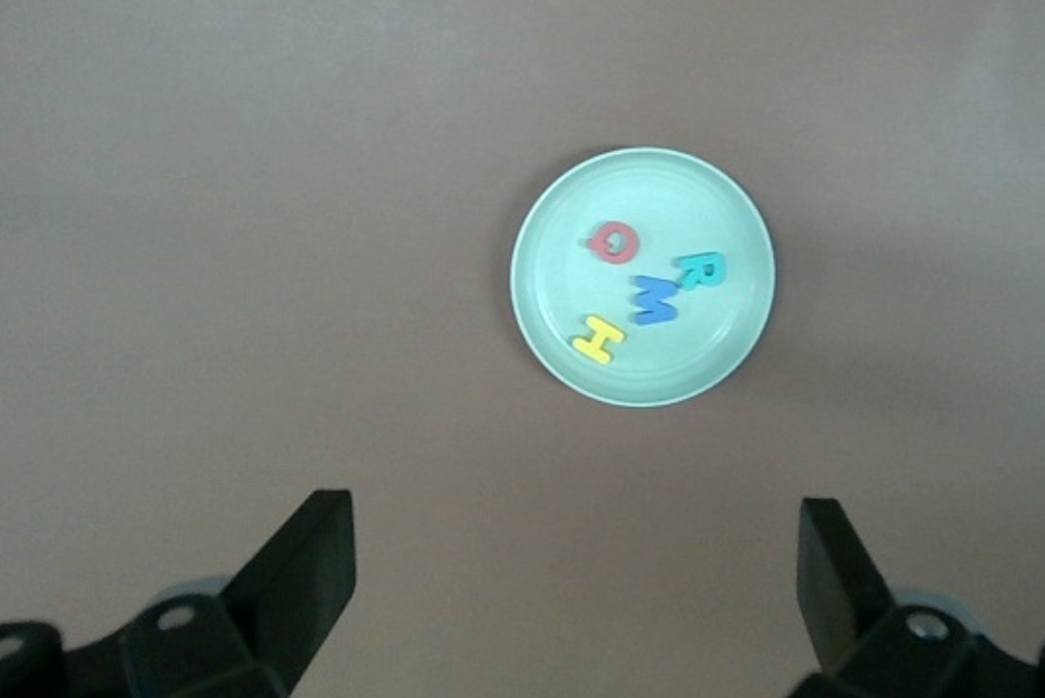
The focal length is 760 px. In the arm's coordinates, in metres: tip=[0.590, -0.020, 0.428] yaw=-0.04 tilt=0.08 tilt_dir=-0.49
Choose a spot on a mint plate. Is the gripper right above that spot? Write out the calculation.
Mint plate: pixel (678, 360)
Spot straight below the gripper: (571, 261)
Offset right in the image ≈ 0.083 m
Offset up in the image ≈ -0.083 m
Image right, in the arm's axes = (cos(yaw), sin(yaw)) = (cos(-0.04), sin(-0.04)) = (0.999, -0.040)
Image up, in the arm's axes = (-sin(yaw), cos(yaw)) = (0.040, 0.999)
Move = offset right × image right + offset up × image up = 0.083 × (0.999, -0.040) + (-0.083) × (0.040, 0.999) = (0.080, -0.086) m
New position = tip + move = (0.590, -0.020) + (0.080, -0.086) = (0.670, -0.106) m
Distance to move = √(0.080² + (-0.086)²) = 0.117 m
Lined up (within 0.02 m)? 0.117 ≥ 0.02, so no
